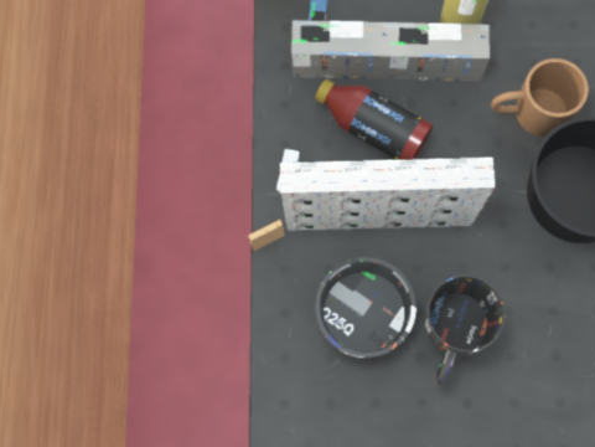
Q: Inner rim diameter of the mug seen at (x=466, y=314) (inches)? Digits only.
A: 3.4
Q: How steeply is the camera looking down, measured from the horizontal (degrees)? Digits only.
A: 75
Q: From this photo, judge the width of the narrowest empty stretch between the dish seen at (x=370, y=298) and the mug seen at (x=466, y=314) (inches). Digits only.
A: 0.5
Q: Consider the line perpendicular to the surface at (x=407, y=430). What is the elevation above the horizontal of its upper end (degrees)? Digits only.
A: 90
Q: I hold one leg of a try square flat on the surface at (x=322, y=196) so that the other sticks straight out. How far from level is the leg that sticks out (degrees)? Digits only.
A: 1
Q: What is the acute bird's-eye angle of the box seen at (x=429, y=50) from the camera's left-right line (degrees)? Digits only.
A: 2
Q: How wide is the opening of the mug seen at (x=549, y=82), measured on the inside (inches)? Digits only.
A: 2.7
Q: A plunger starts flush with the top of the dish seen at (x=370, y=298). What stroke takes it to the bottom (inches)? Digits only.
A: 1.7
